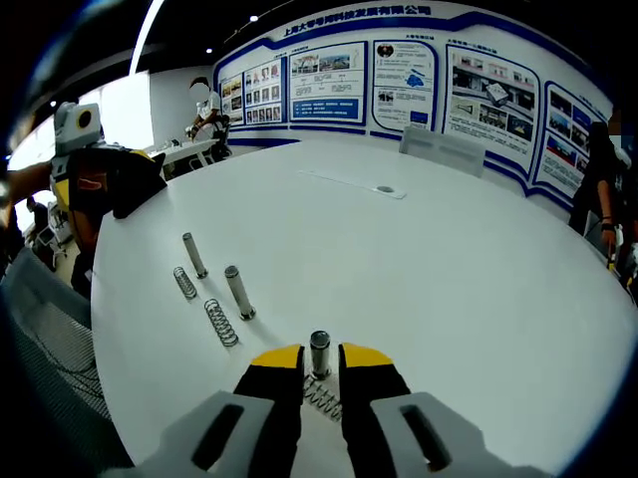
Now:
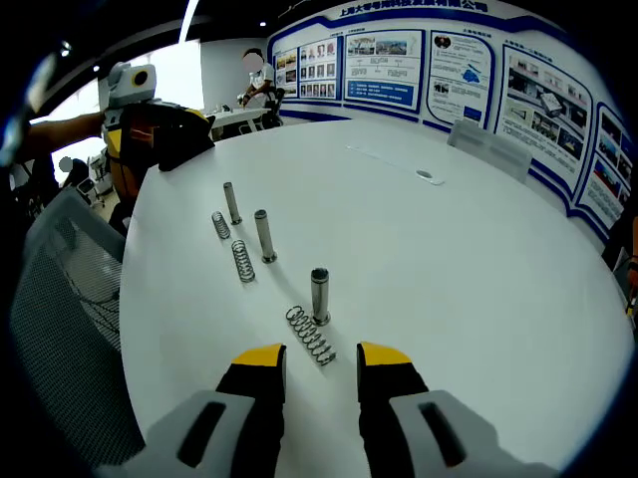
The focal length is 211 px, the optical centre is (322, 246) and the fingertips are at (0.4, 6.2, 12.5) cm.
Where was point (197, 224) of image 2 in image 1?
[161, 280]
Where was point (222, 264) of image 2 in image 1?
[198, 327]
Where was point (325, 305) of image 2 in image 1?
[326, 362]
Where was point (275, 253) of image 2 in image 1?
[253, 308]
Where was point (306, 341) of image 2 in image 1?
[309, 395]
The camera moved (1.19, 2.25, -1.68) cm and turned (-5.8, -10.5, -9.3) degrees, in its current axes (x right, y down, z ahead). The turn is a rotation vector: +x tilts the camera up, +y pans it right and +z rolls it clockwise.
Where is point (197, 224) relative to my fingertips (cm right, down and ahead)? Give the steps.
In image 1: (161, 280)
Lens distortion: too large to triangulate
Depth ≈ 26.7 cm
Right of the camera ≈ -18.2 cm
Down from the camera ≈ -3.2 cm
From the fingertips = (right, down, depth) - fingertips = (-18.2, -3.2, 26.7) - (0.4, 6.2, 12.5) = (-18.6, -9.4, 14.2) cm
Would the fingertips close on that exact spot? no
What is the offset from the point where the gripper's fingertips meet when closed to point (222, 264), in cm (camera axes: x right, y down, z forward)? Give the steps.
In image 1: (198, 327)
Lens distortion: too large to triangulate
Depth ≈ 21.1 cm
Right of the camera ≈ -10.9 cm
Down from the camera ≈ 2.0 cm
From the fingertips = (right, down, depth) - fingertips = (-10.9, 2.0, 21.1) - (0.4, 6.2, 12.5) = (-11.3, -4.2, 8.6) cm
Would the fingertips close on that exact spot? no
